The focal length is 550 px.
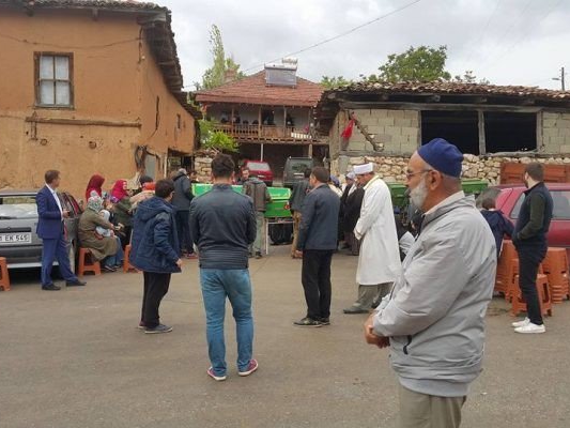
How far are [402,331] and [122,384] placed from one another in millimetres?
3012

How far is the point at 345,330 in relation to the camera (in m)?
6.13

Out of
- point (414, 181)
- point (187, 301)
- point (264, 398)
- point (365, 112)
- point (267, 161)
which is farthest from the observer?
point (267, 161)

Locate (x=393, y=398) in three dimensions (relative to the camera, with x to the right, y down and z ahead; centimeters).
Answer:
(82, 140, 421)

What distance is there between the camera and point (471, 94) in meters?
16.3

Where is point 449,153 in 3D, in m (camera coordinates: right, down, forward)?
(0.69, -0.25, 2.33)

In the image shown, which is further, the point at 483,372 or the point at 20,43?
the point at 20,43

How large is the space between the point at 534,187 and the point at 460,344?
13.5 ft

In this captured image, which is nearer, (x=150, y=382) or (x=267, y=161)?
(x=150, y=382)

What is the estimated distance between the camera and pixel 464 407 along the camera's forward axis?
4054 mm

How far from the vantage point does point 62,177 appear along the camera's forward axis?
13.8 metres

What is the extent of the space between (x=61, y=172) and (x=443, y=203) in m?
13.2

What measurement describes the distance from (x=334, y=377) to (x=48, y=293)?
17.3ft

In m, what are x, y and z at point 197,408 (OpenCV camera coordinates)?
(-0.64, 1.43, 4.00)

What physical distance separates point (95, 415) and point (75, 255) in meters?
6.57

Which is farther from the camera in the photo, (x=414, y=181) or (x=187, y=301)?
(x=187, y=301)

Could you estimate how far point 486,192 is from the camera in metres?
9.30

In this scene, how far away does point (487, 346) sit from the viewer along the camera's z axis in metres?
5.57

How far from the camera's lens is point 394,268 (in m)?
6.68

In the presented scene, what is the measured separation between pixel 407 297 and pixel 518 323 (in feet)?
15.2

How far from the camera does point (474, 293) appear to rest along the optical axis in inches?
88.6

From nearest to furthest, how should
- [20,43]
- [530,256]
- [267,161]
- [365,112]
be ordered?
[530,256] → [20,43] → [365,112] → [267,161]

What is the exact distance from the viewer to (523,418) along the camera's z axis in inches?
153
